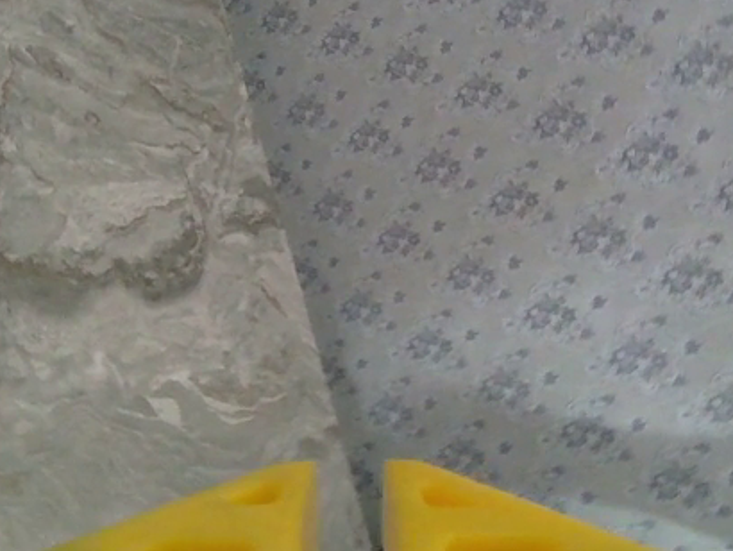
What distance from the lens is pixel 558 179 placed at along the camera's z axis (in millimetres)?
675

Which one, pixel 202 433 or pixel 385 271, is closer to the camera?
pixel 202 433

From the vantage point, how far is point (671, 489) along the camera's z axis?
2.128ft

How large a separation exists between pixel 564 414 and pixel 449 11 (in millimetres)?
418

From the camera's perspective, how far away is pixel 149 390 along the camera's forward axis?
0.520 m

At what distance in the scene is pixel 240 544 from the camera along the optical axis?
7.1 centimetres

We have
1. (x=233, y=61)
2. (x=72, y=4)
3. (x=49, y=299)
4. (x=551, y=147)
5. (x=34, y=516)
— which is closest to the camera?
(x=34, y=516)

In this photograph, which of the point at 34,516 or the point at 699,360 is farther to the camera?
the point at 699,360

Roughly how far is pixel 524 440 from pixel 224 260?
0.341 m

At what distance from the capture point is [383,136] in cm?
75.4

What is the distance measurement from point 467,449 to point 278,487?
26.65 inches

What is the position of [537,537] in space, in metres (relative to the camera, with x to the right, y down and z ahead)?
(0.017, 0.026, 0.071)

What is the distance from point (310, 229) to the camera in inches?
31.49

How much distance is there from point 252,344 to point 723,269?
0.419 metres

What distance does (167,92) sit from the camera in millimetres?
631

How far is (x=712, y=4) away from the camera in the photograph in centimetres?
60.7

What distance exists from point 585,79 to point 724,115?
12.4 cm

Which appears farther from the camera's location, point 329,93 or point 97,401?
point 329,93

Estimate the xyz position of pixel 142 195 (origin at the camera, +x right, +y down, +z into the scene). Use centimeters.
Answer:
(-18.5, -6.6, 56.7)

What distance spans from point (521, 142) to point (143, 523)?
0.659 meters

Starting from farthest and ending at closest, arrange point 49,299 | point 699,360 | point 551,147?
point 551,147
point 699,360
point 49,299

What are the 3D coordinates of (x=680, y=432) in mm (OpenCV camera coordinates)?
(279, 139, 642)

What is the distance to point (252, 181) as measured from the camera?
714 millimetres
